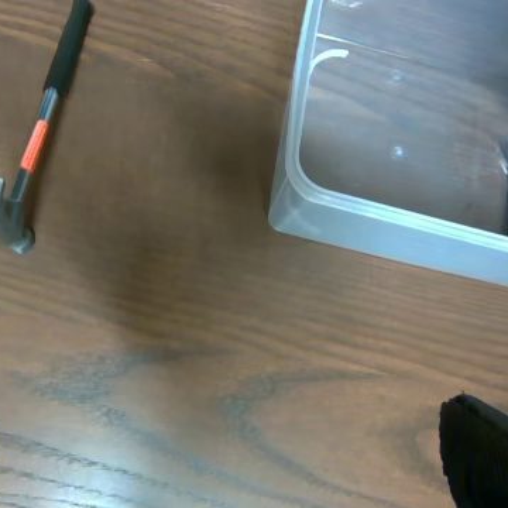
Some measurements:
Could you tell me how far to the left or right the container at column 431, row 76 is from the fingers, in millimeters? right: 165 mm
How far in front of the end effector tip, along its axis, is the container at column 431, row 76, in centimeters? roughly 30.7 cm
